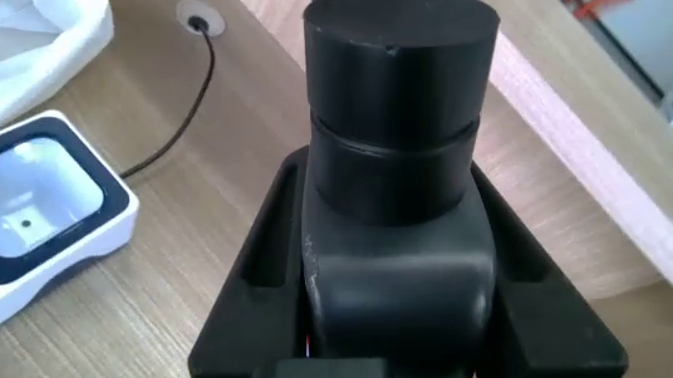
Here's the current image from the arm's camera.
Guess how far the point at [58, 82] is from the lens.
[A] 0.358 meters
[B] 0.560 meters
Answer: A
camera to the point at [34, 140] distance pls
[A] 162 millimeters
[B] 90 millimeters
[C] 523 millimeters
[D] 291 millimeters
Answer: D
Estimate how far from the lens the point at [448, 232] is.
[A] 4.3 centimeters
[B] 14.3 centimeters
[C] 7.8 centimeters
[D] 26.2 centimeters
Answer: C
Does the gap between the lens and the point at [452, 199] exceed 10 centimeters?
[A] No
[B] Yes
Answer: A
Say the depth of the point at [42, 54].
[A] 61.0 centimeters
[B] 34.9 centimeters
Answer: B
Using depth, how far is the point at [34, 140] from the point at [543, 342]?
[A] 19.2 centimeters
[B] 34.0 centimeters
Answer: B
